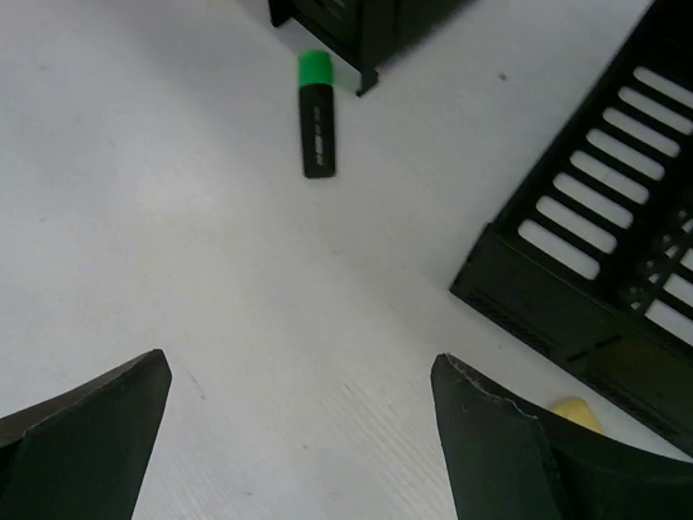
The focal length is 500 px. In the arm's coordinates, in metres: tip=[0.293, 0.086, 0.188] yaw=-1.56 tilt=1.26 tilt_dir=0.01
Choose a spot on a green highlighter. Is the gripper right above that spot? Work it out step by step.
Green highlighter: pixel (315, 75)
Spot straight below the gripper: (316, 438)
Error right in the picture ≈ -0.001 m
Error up in the picture ≈ 0.263 m
Picture right, in the arm's axes = (cos(yaw), sin(yaw)) = (cos(-1.56), sin(-1.56)) = (0.011, -1.000)
Picture up, in the arm's axes = (-sin(yaw), cos(yaw)) = (1.000, 0.011)
Move = error right * picture right + error up * picture up = -0.001 * (0.011, -1.000) + 0.263 * (1.000, 0.011) = (0.263, 0.004) m
Target = tip + move = (0.293, 0.086) + (0.263, 0.004) = (0.556, 0.090) m
Length of the move = sqrt(0.263^2 + 0.004^2) = 0.263 m
Lined up (within 0.02 m)? 0.263 >= 0.02, so no
